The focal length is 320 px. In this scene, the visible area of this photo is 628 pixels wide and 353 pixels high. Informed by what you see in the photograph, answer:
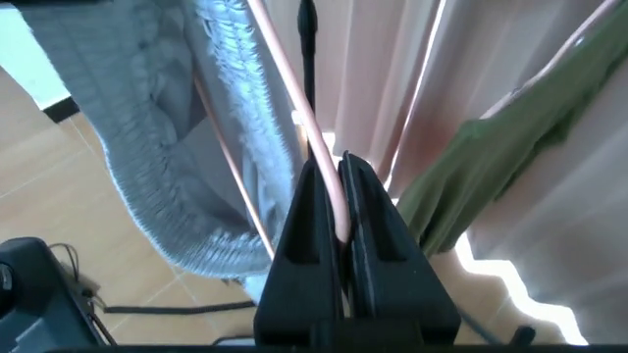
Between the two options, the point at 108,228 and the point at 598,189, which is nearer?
the point at 598,189

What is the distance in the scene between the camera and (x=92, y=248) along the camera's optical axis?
1192 millimetres

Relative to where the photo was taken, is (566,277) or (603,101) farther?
(566,277)

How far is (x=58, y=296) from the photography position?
0.390 meters

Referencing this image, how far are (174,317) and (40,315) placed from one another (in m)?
0.745

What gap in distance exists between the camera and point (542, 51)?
0.504m

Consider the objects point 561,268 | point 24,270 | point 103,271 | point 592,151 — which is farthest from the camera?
point 103,271

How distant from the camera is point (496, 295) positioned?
3.231ft

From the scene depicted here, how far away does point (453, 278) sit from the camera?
1.014 metres

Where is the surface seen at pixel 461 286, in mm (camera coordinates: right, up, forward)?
(479, -355, 1003)

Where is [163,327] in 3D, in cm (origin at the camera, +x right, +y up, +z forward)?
(-48.0, -49.7, 103.2)

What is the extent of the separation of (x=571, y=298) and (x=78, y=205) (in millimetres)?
1737

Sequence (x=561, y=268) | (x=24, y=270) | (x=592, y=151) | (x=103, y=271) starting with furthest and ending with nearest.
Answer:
1. (x=103, y=271)
2. (x=561, y=268)
3. (x=592, y=151)
4. (x=24, y=270)

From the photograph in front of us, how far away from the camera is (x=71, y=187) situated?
52.55 inches

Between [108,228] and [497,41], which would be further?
[108,228]

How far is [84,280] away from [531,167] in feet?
4.641

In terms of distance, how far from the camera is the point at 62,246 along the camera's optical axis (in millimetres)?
1204

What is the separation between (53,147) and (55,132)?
3.45 inches

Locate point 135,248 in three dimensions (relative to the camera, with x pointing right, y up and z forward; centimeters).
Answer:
(-64.8, -27.3, 117.8)

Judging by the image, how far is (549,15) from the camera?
463 mm

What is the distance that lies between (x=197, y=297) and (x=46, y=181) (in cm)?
89.2

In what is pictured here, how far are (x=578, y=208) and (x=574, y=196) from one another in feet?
0.114

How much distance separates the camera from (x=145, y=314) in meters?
1.055
